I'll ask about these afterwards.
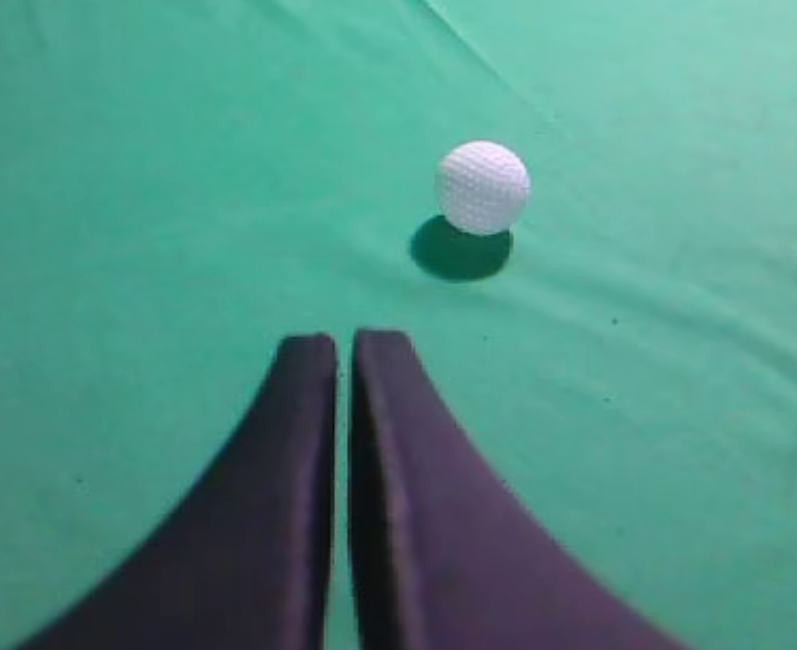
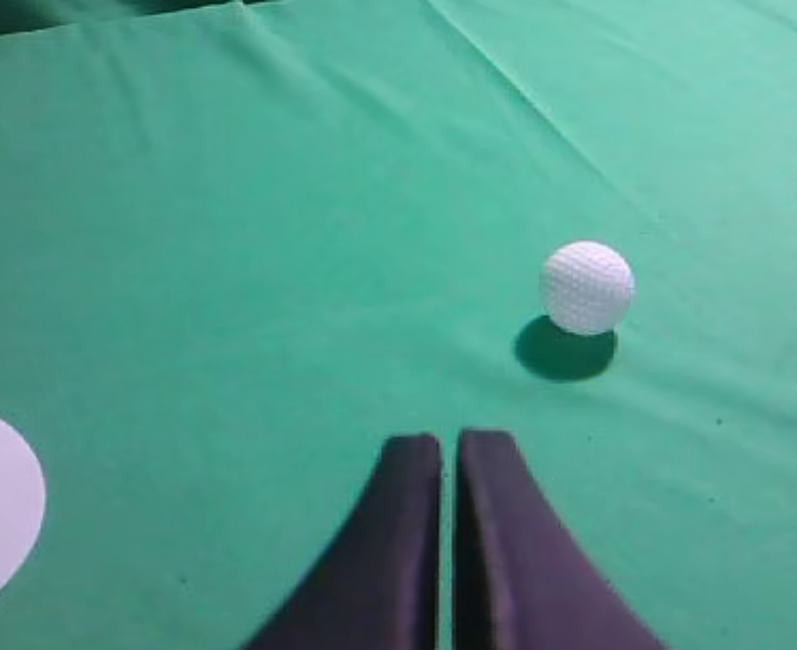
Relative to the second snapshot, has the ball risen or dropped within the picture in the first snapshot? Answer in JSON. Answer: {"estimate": "risen"}
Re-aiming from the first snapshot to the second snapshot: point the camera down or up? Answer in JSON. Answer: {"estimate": "up"}
